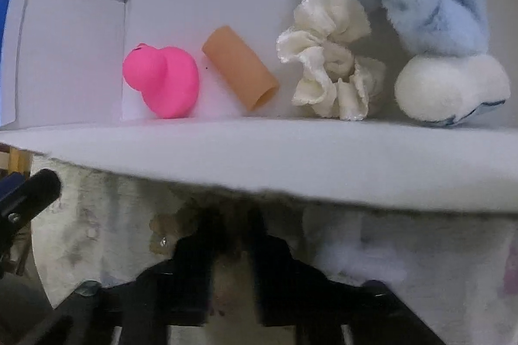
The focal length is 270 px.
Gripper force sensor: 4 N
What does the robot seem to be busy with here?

Probably picking up or sorting small items.

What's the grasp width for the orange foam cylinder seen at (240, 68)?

About 2.5 centimeters.

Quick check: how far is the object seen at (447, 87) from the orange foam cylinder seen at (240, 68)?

About 10.3 centimeters.

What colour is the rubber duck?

The rubber duck is bright pink.

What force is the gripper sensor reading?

4 N.

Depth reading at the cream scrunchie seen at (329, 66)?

About 9.7 centimeters.

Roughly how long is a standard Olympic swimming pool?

An Olympic swimming pool is 50 metres long.

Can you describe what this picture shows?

A dark gripper is in front of a white box or tray holding a few small items, including a pink rubber duck, a tan cylinder, a cream scrunchie and something fluffy in blue and white, with a stained pale surface below.

